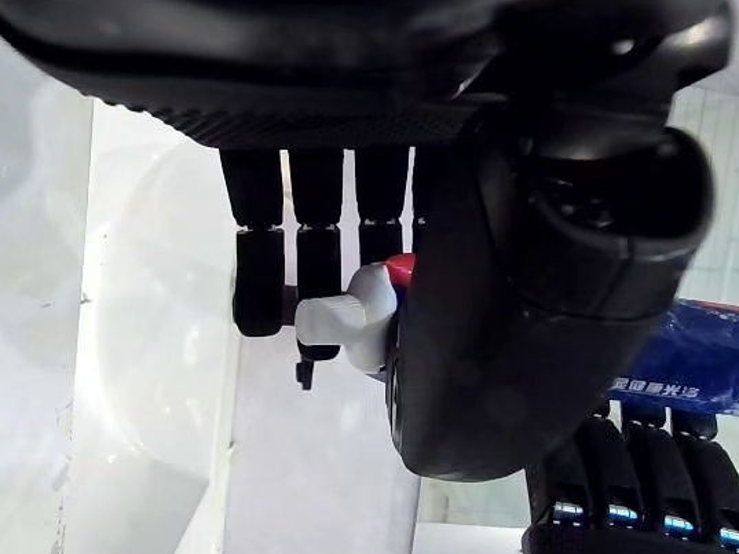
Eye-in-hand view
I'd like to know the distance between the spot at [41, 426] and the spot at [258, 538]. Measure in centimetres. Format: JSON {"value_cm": 58.4}
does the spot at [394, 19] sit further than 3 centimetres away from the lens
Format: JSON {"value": true}
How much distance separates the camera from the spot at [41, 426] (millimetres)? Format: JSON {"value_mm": 184}
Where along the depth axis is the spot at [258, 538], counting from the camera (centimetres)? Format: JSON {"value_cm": 65.7}
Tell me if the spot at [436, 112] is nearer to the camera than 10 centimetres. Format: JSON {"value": true}
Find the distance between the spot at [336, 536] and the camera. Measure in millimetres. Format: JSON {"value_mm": 661}
